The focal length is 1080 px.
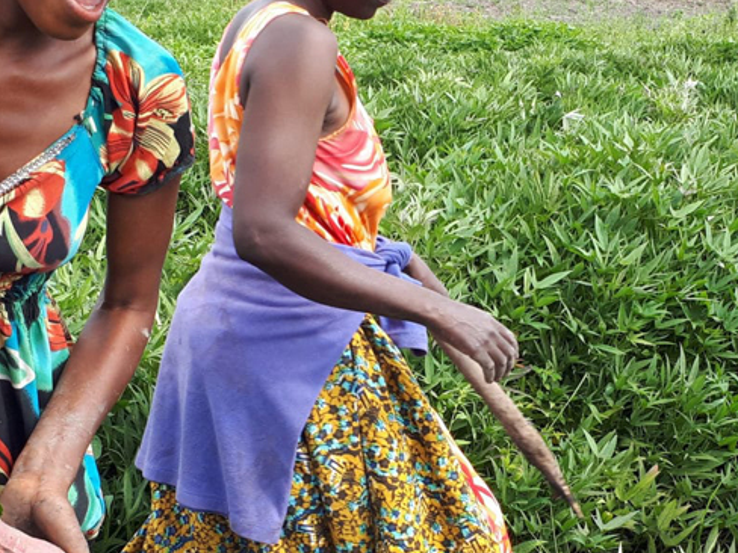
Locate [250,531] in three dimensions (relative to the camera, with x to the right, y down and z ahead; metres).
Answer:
(-0.21, 0.45, 1.93)

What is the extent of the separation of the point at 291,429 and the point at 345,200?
417 millimetres

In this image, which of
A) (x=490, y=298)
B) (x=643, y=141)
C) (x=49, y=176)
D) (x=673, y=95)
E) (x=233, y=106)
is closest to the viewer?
(x=49, y=176)

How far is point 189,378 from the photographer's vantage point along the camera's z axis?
6.48ft

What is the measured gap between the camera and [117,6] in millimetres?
12285

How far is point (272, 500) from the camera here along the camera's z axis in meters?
1.93

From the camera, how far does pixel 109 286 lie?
1.77 metres

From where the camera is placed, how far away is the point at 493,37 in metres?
8.07

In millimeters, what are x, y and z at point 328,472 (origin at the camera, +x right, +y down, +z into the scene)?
(-69, 351, 1947)

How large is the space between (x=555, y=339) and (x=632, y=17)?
9547mm

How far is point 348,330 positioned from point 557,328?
64.7 inches

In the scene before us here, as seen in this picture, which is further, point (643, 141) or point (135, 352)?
point (643, 141)

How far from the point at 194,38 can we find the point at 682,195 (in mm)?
5759

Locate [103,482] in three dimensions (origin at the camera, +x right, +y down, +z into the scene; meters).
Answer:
(-0.67, 0.53, 2.83)

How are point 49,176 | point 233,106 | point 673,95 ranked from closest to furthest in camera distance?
point 49,176 → point 233,106 → point 673,95

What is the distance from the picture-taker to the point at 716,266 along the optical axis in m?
3.64

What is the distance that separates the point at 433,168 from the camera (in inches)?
174

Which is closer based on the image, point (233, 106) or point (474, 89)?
point (233, 106)

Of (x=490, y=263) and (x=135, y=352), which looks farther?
(x=490, y=263)

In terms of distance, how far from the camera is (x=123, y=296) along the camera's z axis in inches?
69.4

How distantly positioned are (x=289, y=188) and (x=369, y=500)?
24.7 inches

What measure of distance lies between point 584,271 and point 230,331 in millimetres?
1903

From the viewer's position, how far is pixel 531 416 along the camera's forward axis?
3232 mm
